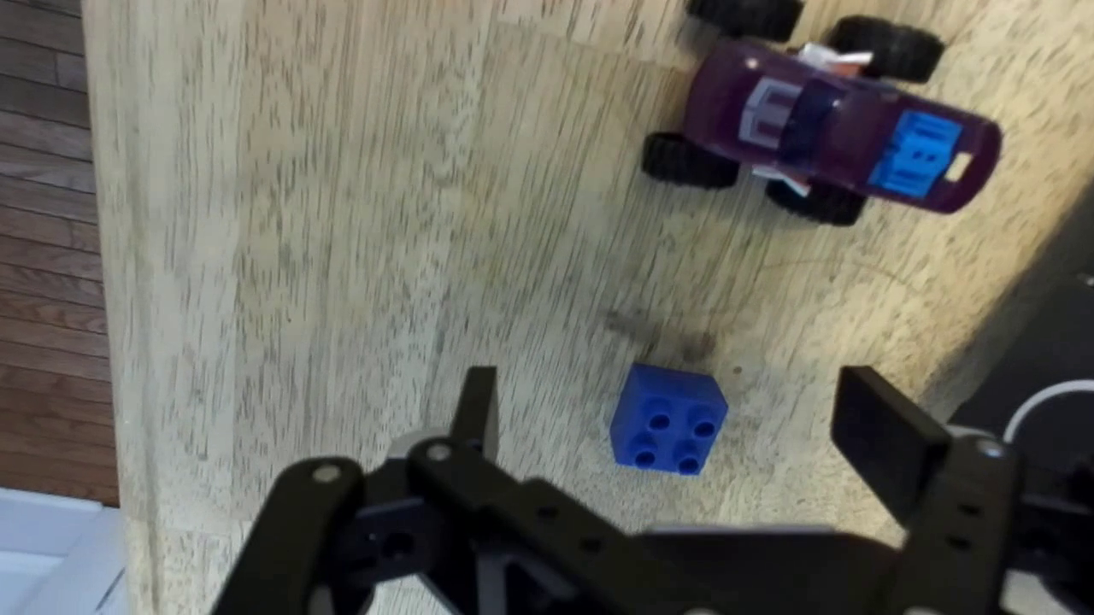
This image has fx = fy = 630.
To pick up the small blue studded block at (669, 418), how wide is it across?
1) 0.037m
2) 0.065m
1) 0.037m
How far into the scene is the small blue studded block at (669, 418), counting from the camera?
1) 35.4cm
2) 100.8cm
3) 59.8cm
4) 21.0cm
4) 21.0cm
